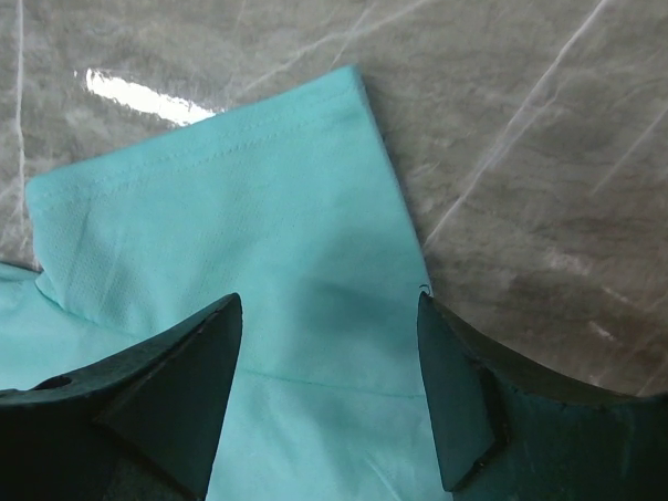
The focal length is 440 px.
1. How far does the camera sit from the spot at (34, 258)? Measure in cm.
20.4 centimeters
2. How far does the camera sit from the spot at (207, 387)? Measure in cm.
11.3 centimeters
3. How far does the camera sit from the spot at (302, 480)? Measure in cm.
20.2 centimeters
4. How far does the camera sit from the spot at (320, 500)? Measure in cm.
20.1 centimeters
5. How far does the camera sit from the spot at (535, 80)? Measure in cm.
16.5 centimeters
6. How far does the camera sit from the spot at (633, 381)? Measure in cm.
18.3 centimeters
